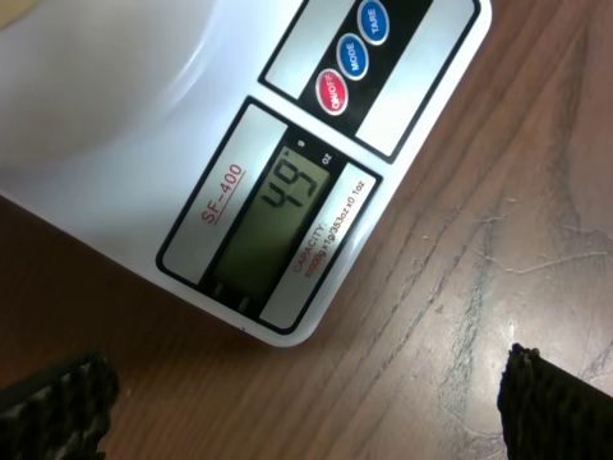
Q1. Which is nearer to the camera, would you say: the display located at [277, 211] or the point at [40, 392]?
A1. The point at [40, 392].

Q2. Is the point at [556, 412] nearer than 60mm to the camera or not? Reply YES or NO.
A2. NO.

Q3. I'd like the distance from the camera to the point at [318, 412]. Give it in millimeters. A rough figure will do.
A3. 169mm.

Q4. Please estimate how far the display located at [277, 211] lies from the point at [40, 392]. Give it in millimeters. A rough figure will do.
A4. 90mm.

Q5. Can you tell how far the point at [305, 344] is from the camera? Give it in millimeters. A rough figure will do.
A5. 168mm.

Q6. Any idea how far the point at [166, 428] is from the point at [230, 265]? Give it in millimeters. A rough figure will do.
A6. 79mm.

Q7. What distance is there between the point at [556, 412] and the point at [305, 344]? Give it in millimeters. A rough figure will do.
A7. 103mm.

